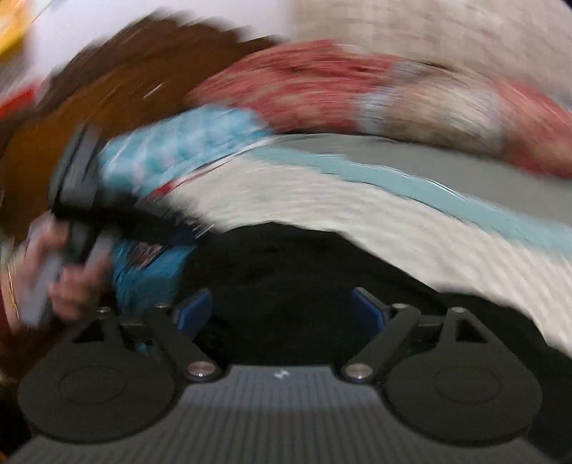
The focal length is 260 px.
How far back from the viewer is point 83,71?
76.4 cm

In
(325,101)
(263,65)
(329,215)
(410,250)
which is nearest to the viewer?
(410,250)

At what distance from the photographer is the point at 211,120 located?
2.865 feet

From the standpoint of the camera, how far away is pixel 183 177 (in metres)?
0.790

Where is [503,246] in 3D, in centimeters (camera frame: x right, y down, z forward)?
(35.0, 2.4, 31.7)

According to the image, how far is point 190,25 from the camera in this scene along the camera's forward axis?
926 millimetres

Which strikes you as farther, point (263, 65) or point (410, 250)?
point (263, 65)

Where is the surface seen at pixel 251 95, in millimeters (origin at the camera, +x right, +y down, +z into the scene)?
(-123, -525, 937)

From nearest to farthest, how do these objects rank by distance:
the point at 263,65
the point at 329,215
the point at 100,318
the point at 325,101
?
1. the point at 100,318
2. the point at 329,215
3. the point at 325,101
4. the point at 263,65

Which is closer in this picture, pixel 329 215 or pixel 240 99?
pixel 329 215

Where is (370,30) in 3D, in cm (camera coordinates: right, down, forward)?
(44.5, -102.2, 102.2)

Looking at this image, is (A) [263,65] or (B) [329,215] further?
(A) [263,65]

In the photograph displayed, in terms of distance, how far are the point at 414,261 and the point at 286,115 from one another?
72.4 cm

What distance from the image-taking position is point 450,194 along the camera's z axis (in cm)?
45.4

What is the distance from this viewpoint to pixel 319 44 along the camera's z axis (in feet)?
3.429

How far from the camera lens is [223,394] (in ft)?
0.157

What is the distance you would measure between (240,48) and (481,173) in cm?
119.5

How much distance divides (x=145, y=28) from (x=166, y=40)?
129 millimetres

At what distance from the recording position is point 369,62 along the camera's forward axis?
2.907 ft

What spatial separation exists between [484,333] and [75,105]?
52.60 inches

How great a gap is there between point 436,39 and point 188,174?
1.234 metres

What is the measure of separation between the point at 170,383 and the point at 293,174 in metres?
0.652

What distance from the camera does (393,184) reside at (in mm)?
528
